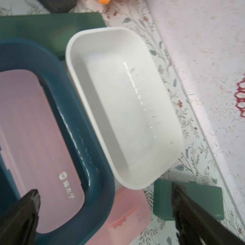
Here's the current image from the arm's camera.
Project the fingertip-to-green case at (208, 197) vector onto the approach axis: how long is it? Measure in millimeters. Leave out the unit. 150
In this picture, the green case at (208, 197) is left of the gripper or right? right
